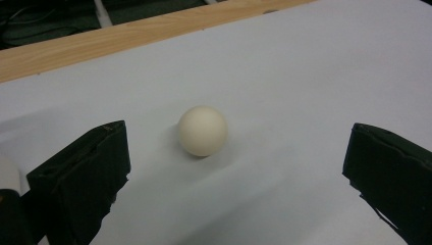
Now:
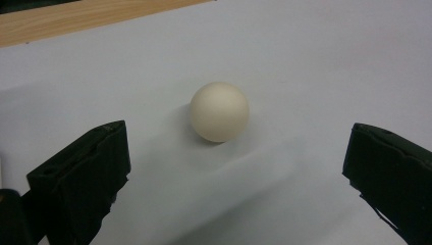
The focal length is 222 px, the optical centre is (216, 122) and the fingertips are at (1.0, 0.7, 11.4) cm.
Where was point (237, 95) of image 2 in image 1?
[216, 116]
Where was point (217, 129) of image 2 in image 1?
[201, 145]
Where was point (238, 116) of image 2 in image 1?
[219, 134]
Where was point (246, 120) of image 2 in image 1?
[225, 137]
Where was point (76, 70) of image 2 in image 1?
[81, 97]
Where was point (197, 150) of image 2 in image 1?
[185, 164]
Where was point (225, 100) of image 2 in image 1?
[206, 121]
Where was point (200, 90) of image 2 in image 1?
[185, 113]
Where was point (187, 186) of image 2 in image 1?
[177, 195]
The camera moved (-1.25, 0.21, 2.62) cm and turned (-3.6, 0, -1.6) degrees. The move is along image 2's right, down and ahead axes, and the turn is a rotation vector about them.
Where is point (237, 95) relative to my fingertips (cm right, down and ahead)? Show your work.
Same point in image 1: (216, 116)
Lens distortion: small
With the camera's turn undone = (216, 116) rotated by (3.6, 0, 1.6) degrees = (216, 102)
Parallax in x = 216 - 237 = -21 px
Pixels from centre = 216 - 216 = 0 px
Depth = (focal length * move right - pixels from centre * move ahead) / parallax = (222 * (-1.25) - 0 * 2.62) / (-21) = (-277.5 - 0) / (-21) = -277.5 / (-21) = 13.2 cm
Right of the camera = (x - centre x) * depth / focal length = (237 - 216) * 13.2 / 222 = 1.2 cm
Down from the camera = (y - centre y) * depth / focal length = (95 - 122) * 13.2 / 222 = -1.6 cm
Offset = (right, down, depth) - fingertips = (1.2, -1.6, 13.2) - (1.0, 0.7, 11.4) = (0.2, -2.3, 1.8) cm
Between the fingers? no
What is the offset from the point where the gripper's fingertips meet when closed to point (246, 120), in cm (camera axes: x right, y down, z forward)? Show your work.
Same point in image 1: (225, 137)
Lens distortion: small
With the camera's turn undone = (225, 137) rotated by (3.6, 0, 1.6) degrees = (225, 123)
Parallax in x = 225 - 246 = -21 px
Pixels from centre = 225 - 216 = 9 px
Depth = (focal length * move right - pixels from centre * move ahead) / parallax = (222 * (-1.25) - 9 * 2.62) / (-21) = (-277.5 - 23.58) / (-21) = -301.08 / (-21) = 14.3 cm
Right of the camera = (x - centre x) * depth / focal length = (246 - 216) * 14.3 / 222 = 1.9 cm
Down from the camera = (y - centre y) * depth / focal length = (120 - 122) * 14.3 / 222 = -0.1 cm
Offset = (right, down, depth) - fingertips = (1.9, -0.1, 14.3) - (1.0, 0.7, 11.4) = (0.9, -0.8, 2.9) cm
Between the fingers? no
